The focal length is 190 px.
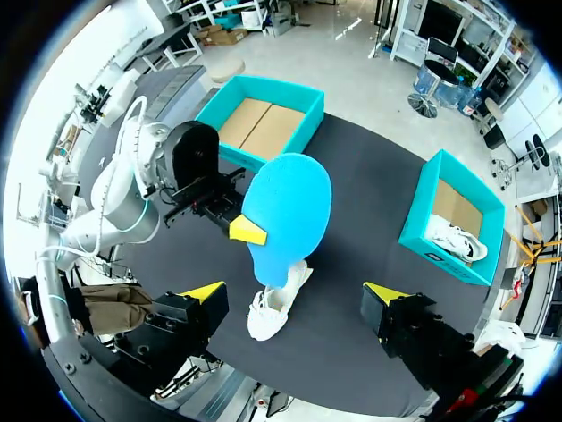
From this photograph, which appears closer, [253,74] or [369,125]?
[369,125]

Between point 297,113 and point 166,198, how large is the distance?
2.005 ft

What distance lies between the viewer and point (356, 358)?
42.5 cm

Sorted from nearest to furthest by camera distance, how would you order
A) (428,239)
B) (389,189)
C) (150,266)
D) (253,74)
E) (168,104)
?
1. (428,239)
2. (389,189)
3. (150,266)
4. (168,104)
5. (253,74)

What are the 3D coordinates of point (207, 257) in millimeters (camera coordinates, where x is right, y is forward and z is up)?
(-248, 584, -152)

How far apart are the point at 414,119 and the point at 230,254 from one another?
1.972m

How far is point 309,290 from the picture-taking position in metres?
0.505

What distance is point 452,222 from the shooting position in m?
0.447

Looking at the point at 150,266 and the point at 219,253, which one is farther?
the point at 150,266

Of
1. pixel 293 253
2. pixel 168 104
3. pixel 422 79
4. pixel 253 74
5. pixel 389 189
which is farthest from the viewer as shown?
pixel 253 74

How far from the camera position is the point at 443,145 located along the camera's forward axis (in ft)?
4.077

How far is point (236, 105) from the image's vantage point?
27.00 inches

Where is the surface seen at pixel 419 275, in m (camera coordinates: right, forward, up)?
(0.432, 0.446, -0.202)

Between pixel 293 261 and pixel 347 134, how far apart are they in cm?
54.1

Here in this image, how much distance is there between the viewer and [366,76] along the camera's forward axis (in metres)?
1.559

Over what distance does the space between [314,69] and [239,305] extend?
2310mm

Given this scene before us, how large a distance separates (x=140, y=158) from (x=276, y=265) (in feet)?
0.830

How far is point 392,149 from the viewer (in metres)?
0.545

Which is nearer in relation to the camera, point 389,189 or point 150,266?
point 389,189

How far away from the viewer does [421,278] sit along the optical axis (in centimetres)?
44.3

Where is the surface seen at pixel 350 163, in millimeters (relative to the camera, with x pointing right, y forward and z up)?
(222, 561, 156)

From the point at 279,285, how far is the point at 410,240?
0.384m

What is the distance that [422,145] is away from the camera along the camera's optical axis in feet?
4.235
